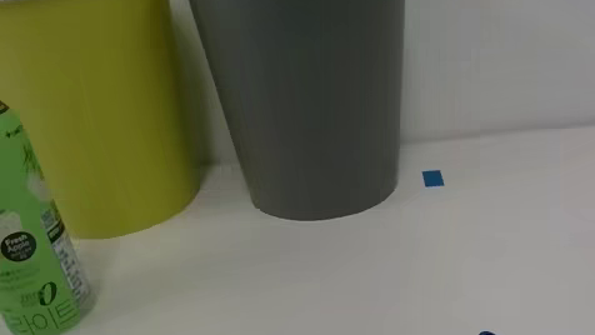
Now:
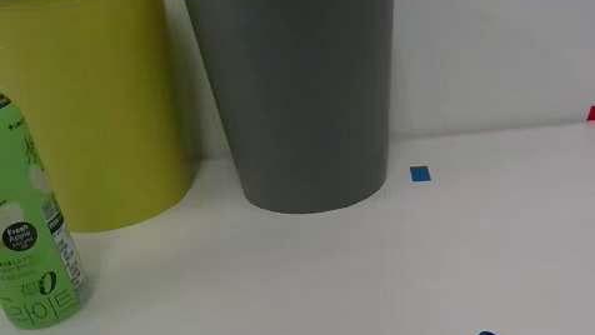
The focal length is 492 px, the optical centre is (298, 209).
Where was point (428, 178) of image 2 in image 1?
[440, 182]
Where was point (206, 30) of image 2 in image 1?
[211, 32]
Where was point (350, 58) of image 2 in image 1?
[359, 59]
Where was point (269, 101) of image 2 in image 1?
[275, 105]
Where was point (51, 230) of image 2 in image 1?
[51, 240]
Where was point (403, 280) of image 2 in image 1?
[414, 291]
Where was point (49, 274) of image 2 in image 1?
[49, 284]
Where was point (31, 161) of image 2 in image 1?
[30, 170]
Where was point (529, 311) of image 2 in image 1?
[548, 326]
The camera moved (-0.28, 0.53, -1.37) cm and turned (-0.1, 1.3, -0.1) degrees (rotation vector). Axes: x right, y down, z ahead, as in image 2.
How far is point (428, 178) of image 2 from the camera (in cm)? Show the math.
In image 1: (440, 182)
Lens distortion: small
Corrected for the turn = (440, 182) rotated by (0.1, -1.3, 0.1) degrees = (428, 182)
Parallax in y = 182 - 178 = 4 px, too small to triangulate
Depth ≈ 51.0 cm
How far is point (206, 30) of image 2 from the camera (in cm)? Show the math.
In image 1: (211, 32)
Lens distortion: small
Corrected for the turn = (211, 32) rotated by (0.1, -1.3, 0.1) degrees = (200, 30)
Parallax in x = 200 - 206 = -6 px, too small to triangulate
Depth ≈ 41.1 cm
